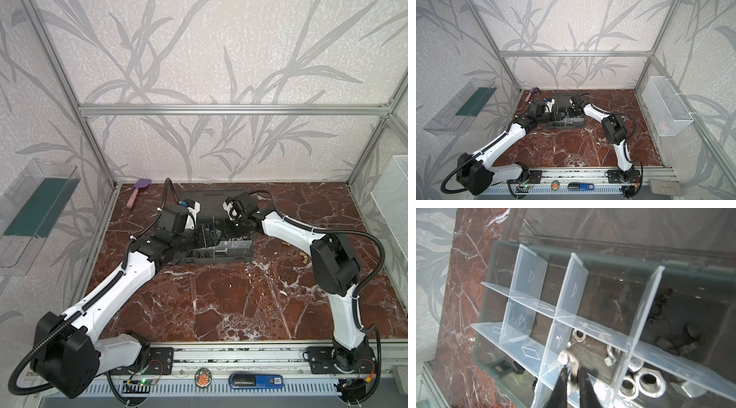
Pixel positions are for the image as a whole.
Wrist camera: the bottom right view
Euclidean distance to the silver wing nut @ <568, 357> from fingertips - 1.2 centimetres
